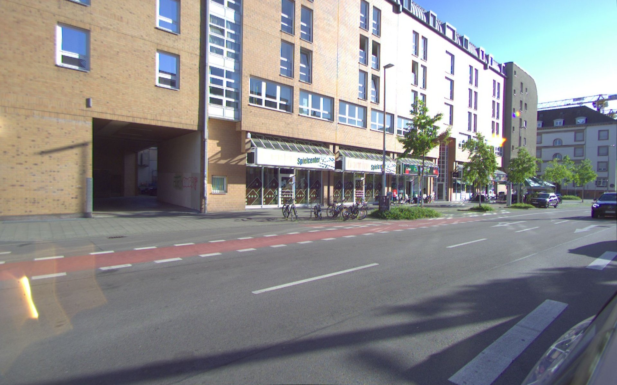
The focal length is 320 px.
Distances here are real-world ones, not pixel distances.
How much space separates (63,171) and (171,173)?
7.88 metres

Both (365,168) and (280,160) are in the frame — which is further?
(365,168)

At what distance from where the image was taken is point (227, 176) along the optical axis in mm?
19070

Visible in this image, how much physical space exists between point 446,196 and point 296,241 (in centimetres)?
3243

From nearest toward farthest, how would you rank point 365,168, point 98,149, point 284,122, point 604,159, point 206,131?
1. point 206,131
2. point 284,122
3. point 365,168
4. point 98,149
5. point 604,159

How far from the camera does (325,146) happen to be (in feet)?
77.8

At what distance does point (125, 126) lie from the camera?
17.1 m

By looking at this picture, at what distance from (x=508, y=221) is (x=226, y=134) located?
16.1 meters

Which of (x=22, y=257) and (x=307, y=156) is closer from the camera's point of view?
(x=22, y=257)

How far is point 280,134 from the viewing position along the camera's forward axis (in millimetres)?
20701

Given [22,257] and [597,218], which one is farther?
[597,218]

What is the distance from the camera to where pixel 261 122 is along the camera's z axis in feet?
64.6

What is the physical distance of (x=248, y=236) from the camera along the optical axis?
10.4 metres

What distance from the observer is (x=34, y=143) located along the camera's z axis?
1283 cm

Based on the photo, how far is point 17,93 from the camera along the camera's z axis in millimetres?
12471

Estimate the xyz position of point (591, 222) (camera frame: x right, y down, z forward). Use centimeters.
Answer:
(1435, 160, 1592)

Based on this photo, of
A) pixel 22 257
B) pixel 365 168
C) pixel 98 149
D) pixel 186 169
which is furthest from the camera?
pixel 98 149

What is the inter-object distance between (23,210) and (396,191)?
26.8 metres

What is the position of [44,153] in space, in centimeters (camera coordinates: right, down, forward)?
(-1063, -140, 1304)

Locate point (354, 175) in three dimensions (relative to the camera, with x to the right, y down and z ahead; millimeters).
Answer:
(4219, -1040, 26700)

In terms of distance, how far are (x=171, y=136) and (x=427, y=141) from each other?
16394mm

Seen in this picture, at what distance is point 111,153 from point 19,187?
692 inches

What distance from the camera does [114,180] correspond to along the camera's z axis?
95.4 ft
